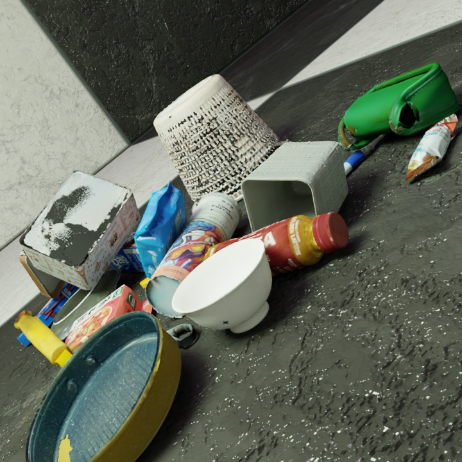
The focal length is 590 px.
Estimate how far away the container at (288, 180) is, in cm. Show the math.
Edges: (241, 186), (348, 186)
Real size ~ 12.9 cm
Size in the image = 348 - 241 = 107 px
Depth = focal length * real size / size in the image = 590 * 12.9 / 107 = 71.1 cm
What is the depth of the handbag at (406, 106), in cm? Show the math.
Edges: (338, 131), (452, 88)
Real size ~ 15.9 cm
Size in the image = sqrt((452 - 338)**2 + (131 - 88)**2) = 122 px
Depth = focal length * real size / size in the image = 590 * 15.9 / 122 = 76.9 cm
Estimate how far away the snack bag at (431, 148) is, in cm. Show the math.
Edges: (449, 115), (411, 181)
Real size ~ 8.7 cm
Size in the image = sqrt((449 - 411)**2 + (181 - 115)**2) = 76 px
Depth = focal length * real size / size in the image = 590 * 8.7 / 76 = 67.5 cm
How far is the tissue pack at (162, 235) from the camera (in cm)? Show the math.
Edges: (179, 190), (143, 270)
Real size ~ 12.9 cm
Size in the image = sqrt((179 - 143)**2 + (270 - 190)**2) = 88 px
Depth = focal length * real size / size in the image = 590 * 12.9 / 88 = 86.5 cm
